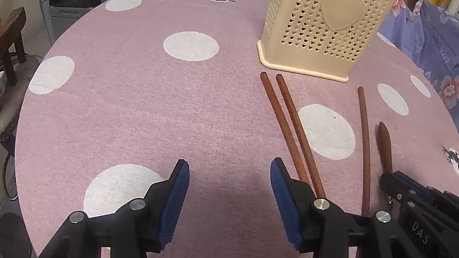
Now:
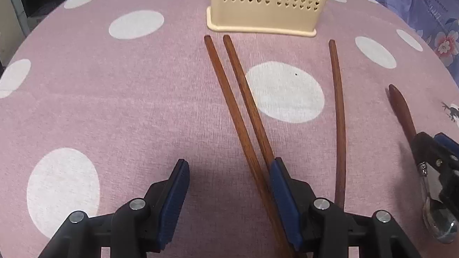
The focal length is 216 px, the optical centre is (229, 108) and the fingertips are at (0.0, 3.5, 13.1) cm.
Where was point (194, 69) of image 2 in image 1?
[255, 103]
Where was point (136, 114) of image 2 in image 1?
[207, 140]
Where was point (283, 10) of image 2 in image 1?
[327, 57]
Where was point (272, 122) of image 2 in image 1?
[319, 158]
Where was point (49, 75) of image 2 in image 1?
[101, 82]
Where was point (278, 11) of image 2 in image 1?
[323, 58]
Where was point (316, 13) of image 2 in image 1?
[353, 63]
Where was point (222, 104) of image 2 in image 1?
[281, 139]
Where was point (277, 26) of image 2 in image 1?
[320, 71]
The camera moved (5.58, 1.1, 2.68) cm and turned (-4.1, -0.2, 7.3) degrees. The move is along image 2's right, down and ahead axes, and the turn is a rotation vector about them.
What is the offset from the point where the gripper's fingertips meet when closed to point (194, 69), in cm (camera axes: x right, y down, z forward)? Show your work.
Same point in image 1: (255, 103)
Lens distortion: small
Corrected for the turn = (255, 103) rotated by (4.1, 0.2, -7.3) degrees = (254, 84)
Disparity in x = 254 − 194 = 60 px
Pixels from centre = 254 − 229 = 25 px
Depth = (focal length × move right − pixels from centre × move ahead) ÷ disparity = (216 × 5.58 − 25 × 2.68) ÷ 60 = (1205.28 − 67) ÷ 60 = 1138.28 ÷ 60 = 19.0 cm
Right of the camera = (x − centre x) × depth ÷ focal length = (194 − 229) × 19.0 ÷ 216 = -3.1 cm
Down from the camera = (y − centre y) × depth ÷ focal length = (69 − 108) × 19.0 ÷ 216 = -3.4 cm
Offset = (right, down, depth) − fingertips = (-3.1, -3.4, 19.0) − (0.0, 3.5, 13.1) = (-3.1, -6.9, 5.9) cm
If I closed now, would that point be between the fingertips? no
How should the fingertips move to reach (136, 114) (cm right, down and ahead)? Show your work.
Same point in image 1: (207, 140)
Lens distortion: too large to triangulate
Depth ≈ 15.2 cm
Right of the camera ≈ -7.1 cm
Down from the camera ≈ 0.5 cm
Offset = (right, down, depth) − fingertips = (-7.1, 0.5, 15.2) − (0.0, 3.5, 13.1) = (-7.1, -3.0, 2.1) cm
If I closed now, would that point be between the fingertips? no
